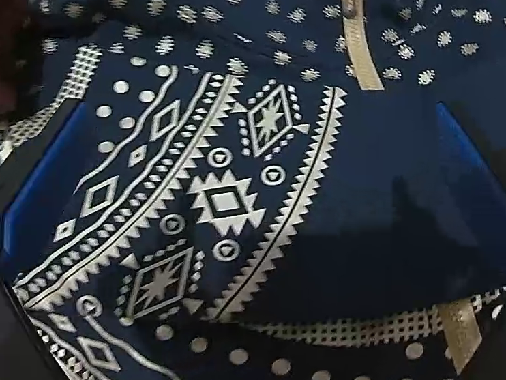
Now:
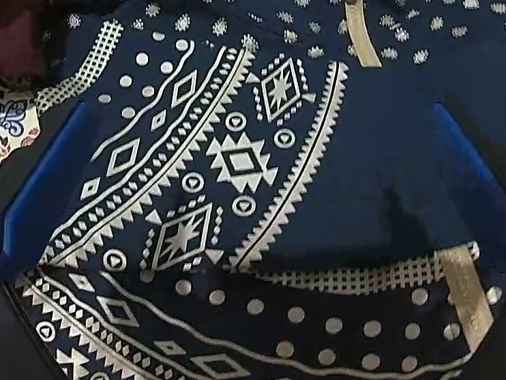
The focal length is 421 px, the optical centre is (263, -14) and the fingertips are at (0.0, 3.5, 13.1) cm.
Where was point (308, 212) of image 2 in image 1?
[297, 255]
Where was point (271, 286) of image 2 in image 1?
[255, 335]
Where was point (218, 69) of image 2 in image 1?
[202, 98]
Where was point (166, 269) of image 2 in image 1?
[141, 317]
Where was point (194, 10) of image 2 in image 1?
[177, 31]
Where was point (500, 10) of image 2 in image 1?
out of view
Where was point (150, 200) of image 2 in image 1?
[127, 243]
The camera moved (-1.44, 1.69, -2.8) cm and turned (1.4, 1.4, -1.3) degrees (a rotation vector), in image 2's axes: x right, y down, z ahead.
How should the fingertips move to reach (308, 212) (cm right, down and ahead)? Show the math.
In image 1: (297, 255)
Lens distortion: too large to triangulate
Depth ~ 19.8 cm
Right of the camera ~ 2.4 cm
Down from the camera ~ 11.9 cm
Offset = (right, down, depth) - fingertips = (2.4, 11.9, 19.8) - (0.0, 3.5, 13.1) = (2.4, 8.4, 6.7) cm
Would closing now pinch that exact spot? no
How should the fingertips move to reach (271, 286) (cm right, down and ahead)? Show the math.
In image 1: (255, 335)
Lens distortion: too large to triangulate
Depth ~ 16.6 cm
Right of the camera ~ 0.4 cm
Down from the camera ~ 14.5 cm
Offset = (right, down, depth) - fingertips = (0.4, 14.5, 16.6) - (0.0, 3.5, 13.1) = (0.4, 11.0, 3.5) cm
Would closing now pinch that exact spot? no
